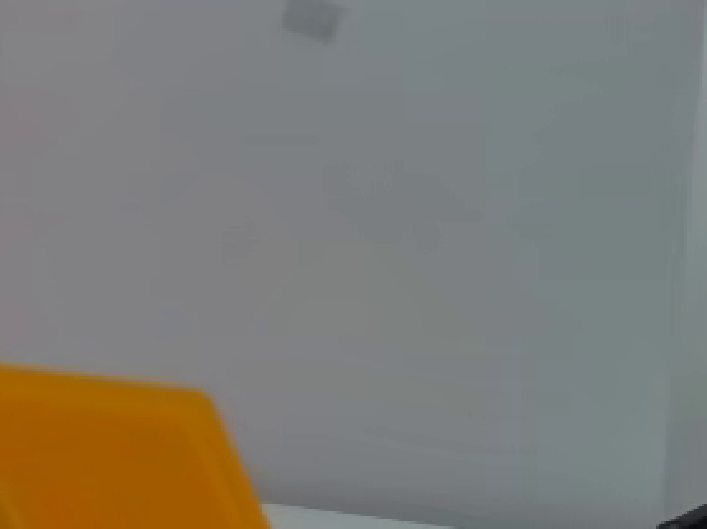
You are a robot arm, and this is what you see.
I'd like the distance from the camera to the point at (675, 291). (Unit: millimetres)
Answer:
789
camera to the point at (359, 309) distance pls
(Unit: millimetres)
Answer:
824
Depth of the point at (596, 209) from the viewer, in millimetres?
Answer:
795
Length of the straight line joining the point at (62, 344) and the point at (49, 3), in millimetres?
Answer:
189
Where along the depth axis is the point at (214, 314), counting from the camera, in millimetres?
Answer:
843
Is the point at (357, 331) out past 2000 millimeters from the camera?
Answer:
No
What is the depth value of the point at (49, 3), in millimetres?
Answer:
850
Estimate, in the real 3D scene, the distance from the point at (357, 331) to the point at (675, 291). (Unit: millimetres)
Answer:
166
